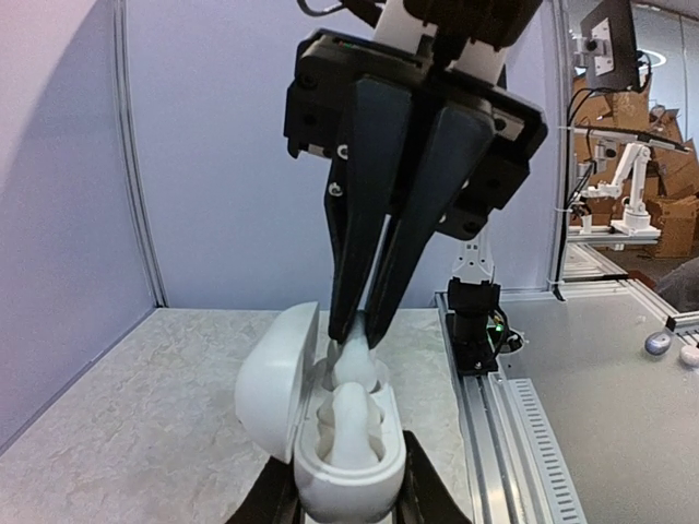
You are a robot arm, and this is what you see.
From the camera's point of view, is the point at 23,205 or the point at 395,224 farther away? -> point at 23,205
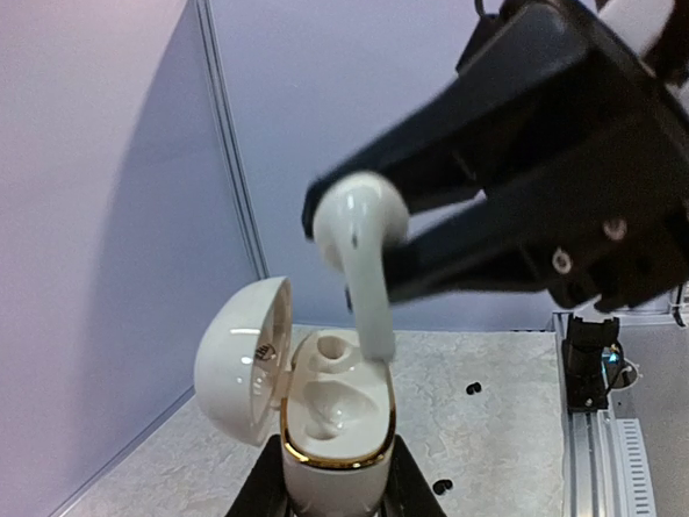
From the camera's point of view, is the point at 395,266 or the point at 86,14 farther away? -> point at 86,14
